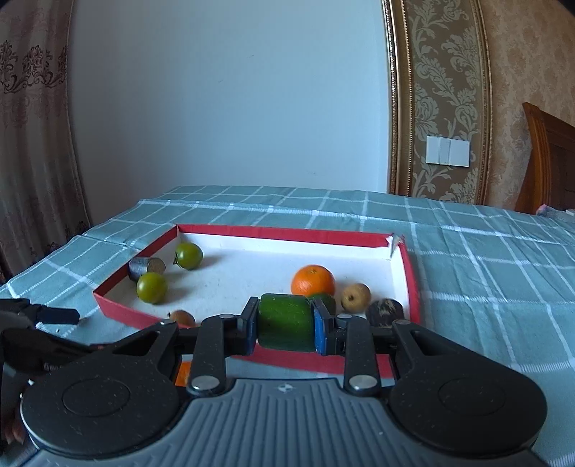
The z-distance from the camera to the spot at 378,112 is 77.5cm.
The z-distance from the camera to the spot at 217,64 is 74.8cm.
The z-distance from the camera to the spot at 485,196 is 78.0cm.
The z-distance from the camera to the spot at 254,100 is 79.4cm.
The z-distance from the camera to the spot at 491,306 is 23.0cm.
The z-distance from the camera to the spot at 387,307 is 20.8cm.
